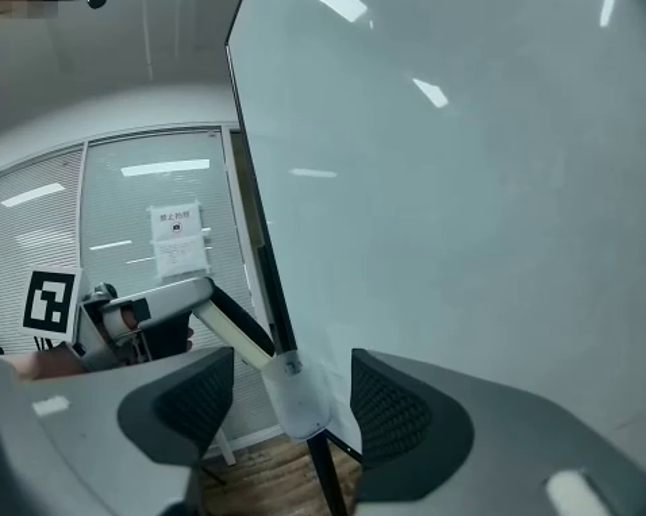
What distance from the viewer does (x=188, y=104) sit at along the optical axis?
3.940 feet

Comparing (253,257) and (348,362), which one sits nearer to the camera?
(348,362)

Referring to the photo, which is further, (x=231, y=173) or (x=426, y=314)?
(x=231, y=173)

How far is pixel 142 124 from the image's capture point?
3.297 feet

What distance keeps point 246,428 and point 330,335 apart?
1.465 meters

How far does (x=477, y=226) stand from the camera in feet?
0.323

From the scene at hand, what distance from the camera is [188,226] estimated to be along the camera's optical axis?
3.623 feet

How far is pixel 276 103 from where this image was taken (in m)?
0.223

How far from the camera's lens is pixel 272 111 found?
234 mm

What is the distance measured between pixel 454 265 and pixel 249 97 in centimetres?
38.3

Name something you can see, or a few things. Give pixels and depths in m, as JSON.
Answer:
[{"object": "eraser", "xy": [234, 332], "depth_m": 0.184}, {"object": "box", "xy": [297, 399], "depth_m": 0.209}]

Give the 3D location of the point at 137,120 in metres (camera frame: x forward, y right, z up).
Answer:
(0.986, -1.374, 1.069)

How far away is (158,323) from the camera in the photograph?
0.449ft

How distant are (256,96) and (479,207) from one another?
1.114 feet

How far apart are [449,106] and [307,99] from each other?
14.4 cm

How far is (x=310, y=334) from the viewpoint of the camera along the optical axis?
0.260 meters

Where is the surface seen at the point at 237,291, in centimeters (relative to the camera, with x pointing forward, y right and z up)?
(121.3, -54.1, -21.4)

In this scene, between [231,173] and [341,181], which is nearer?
[341,181]
